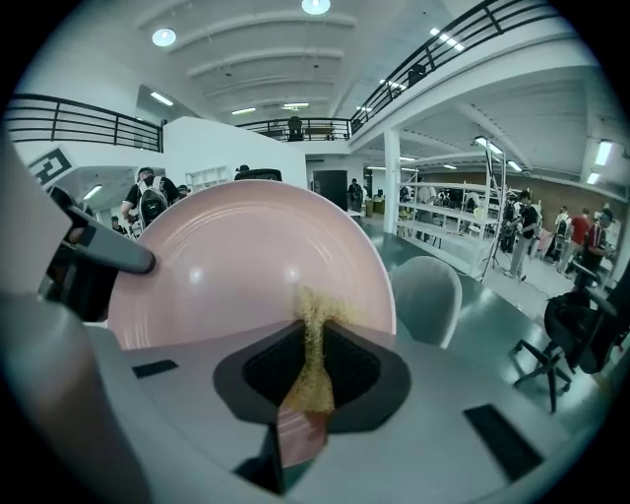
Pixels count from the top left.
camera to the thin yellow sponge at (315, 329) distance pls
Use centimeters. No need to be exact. About 10 centimeters from the camera.
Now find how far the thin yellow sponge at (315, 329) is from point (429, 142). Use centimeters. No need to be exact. It's about 516 centimeters.
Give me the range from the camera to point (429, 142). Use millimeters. About 2937 millimeters from the camera.
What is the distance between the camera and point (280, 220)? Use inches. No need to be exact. It's 6 inches away.
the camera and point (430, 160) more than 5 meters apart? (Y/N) N.
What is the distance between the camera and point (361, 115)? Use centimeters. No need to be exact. Estimated at 357 centimeters.
